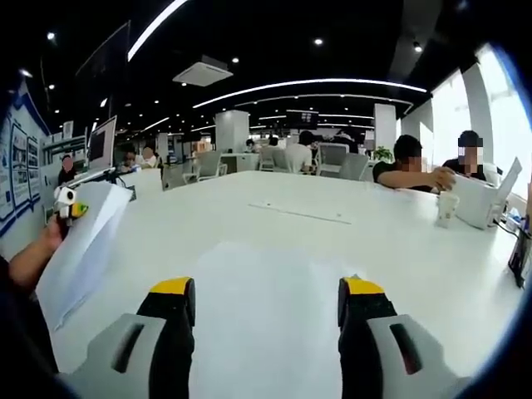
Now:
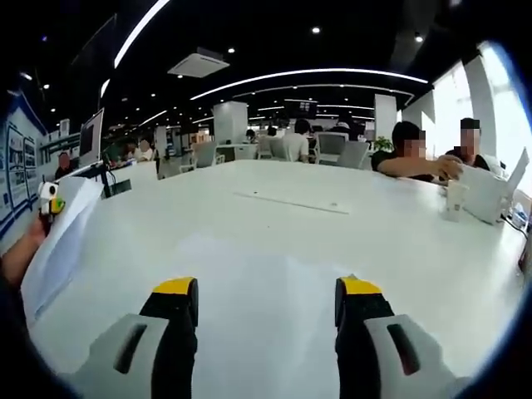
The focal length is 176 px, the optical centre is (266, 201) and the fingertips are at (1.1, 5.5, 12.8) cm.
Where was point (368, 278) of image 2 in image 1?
[370, 279]
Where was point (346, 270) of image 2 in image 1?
[350, 269]
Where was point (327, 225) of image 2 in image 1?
[333, 233]
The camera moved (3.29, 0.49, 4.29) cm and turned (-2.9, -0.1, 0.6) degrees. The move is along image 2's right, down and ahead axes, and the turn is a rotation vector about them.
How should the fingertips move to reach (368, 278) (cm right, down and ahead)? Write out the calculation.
Match in image 1: (370, 279)
Lens distortion: too large to triangulate
Depth ≈ 15.8 cm
Right of the camera ≈ 11.4 cm
Down from the camera ≈ 8.6 cm
Offset = (right, down, depth) − fingertips = (11.4, 8.6, 15.8) − (1.1, 5.5, 12.8) = (10.3, 3.1, 3.0) cm
Between the fingers? no
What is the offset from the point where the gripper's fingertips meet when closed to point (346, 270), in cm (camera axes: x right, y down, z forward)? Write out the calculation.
Match in image 1: (350, 269)
Lens distortion: too large to triangulate
Depth ≈ 17.7 cm
Right of the camera ≈ 9.2 cm
Down from the camera ≈ 8.0 cm
Offset = (right, down, depth) − fingertips = (9.2, 8.0, 17.7) − (1.1, 5.5, 12.8) = (8.1, 2.5, 4.9) cm
Between the fingers? no
